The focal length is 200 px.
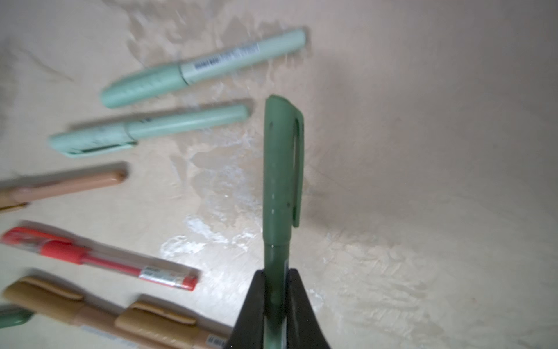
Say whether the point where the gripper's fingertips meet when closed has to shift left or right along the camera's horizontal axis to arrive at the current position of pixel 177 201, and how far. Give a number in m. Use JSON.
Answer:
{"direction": "left", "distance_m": 0.070}

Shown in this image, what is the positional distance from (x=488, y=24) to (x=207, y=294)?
0.25 meters

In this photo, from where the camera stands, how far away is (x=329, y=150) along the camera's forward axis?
13.1cm

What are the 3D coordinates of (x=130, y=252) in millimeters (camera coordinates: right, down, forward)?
(-108, 56, 146)

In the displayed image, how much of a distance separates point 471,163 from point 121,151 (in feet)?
0.78

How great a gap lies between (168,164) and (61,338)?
0.16 metres

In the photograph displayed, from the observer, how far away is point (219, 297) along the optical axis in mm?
142

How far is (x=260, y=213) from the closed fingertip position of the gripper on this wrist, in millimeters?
50

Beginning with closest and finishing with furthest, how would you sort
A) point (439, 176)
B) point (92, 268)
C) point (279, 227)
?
point (279, 227) < point (439, 176) < point (92, 268)

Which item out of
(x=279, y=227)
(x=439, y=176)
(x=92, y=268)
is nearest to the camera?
(x=279, y=227)

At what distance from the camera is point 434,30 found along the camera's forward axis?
12.2 centimetres

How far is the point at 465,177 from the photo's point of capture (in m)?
0.12

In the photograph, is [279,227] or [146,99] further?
[146,99]

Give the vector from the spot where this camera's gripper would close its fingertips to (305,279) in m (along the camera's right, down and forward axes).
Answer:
(0.021, 0.019, 0.042)

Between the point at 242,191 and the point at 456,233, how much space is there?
0.14 metres

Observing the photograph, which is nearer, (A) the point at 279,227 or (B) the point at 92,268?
(A) the point at 279,227

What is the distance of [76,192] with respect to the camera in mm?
147

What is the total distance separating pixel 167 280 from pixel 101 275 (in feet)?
0.19

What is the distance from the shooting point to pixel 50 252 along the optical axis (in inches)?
5.52

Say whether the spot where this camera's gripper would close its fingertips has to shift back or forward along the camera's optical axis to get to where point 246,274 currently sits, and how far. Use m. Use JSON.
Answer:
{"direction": "forward", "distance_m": 0.045}

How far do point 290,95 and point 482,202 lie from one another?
13.8 centimetres

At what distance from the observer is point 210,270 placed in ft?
0.47

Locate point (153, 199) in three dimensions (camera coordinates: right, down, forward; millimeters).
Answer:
(-89, 19, 142)

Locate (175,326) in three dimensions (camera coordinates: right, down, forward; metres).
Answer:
(-0.070, 0.101, 0.137)

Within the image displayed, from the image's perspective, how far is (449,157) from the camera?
125 millimetres

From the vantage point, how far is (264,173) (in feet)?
0.27
